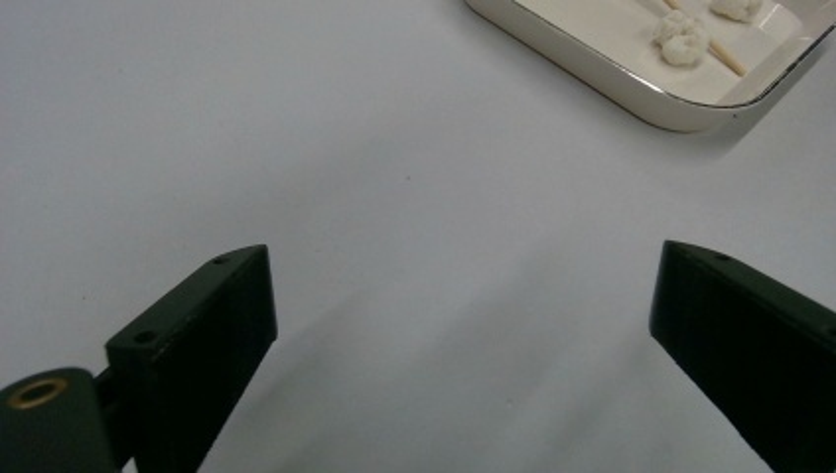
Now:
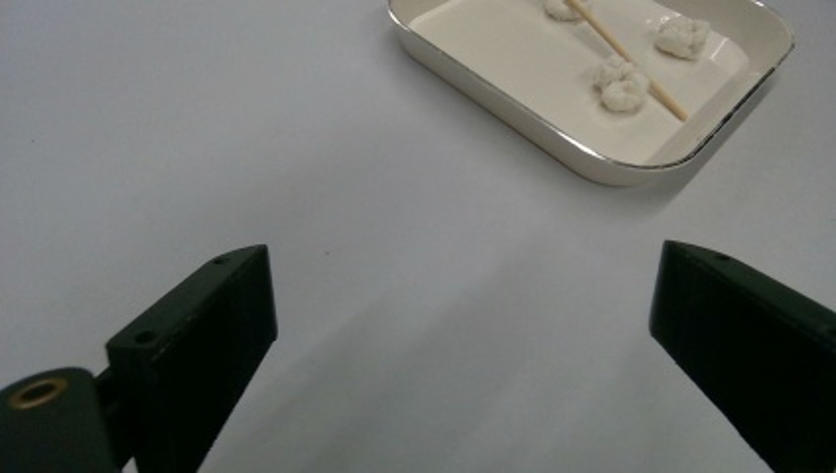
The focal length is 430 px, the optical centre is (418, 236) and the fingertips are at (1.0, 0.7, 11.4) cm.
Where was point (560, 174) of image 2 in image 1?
[625, 122]
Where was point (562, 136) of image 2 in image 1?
[630, 75]
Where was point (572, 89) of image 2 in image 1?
[633, 43]
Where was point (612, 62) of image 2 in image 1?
[674, 16]
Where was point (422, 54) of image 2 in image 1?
[489, 5]
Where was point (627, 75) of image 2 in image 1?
[689, 30]
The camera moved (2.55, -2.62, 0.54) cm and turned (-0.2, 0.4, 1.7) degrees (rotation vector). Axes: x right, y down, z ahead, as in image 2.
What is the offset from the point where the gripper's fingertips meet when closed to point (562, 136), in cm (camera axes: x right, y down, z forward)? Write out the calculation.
Match in image 1: (630, 75)
Lens distortion: small
Corrected for the turn = (630, 75) rotated by (0.2, -0.4, -1.7) degrees = (622, 68)
Shift in y = 68 − 136 = -68 px
Pixels from centre = 68 − 236 = -168 px
Depth = (focal length × move down − pixels from centre × move ahead) ÷ shift = (430 × (-2.62) − (-168) × 0.54) ÷ (-68) = (-1126.6 − (-90.72)) ÷ (-68) = -1035.88 ÷ (-68) = 15.2 cm
Right of the camera = (x − centre x) × depth ÷ focal length = (562 − 418) × 15.2 ÷ 430 = 5.1 cm
Down from the camera = (y − centre y) × depth ÷ focal length = (136 − 236) × 15.2 ÷ 430 = -3.5 cm
From the fingertips = (right, down, depth) − fingertips = (5.1, -3.5, 15.2) − (1.0, 0.7, 11.4) = (4.1, -4.2, 3.8) cm
Between the fingers? no
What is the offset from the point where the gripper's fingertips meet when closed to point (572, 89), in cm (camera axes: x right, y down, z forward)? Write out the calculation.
Match in image 1: (633, 43)
Lens distortion: small
Corrected for the turn = (633, 43) rotated by (0.2, -0.4, -1.7) degrees = (624, 36)
Shift in y = 36 − 89 = -53 px
Pixels from centre = 36 − 236 = -200 px
Depth = (focal length × move down − pixels from centre × move ahead) ÷ shift = (430 × (-2.62) − (-200) × 0.54) ÷ (-53) = (-1126.6 − (-108)) ÷ (-53) = -1018.6 ÷ (-53) = 19.2 cm
Right of the camera = (x − centre x) × depth ÷ focal length = (572 − 418) × 19.2 ÷ 430 = 6.9 cm
Down from the camera = (y − centre y) × depth ÷ focal length = (89 − 236) × 19.2 ÷ 430 = -6.6 cm
From the fingertips = (right, down, depth) − fingertips = (6.9, -6.6, 19.2) − (1.0, 0.7, 11.4) = (5.9, -7.3, 7.8) cm
Between the fingers? no
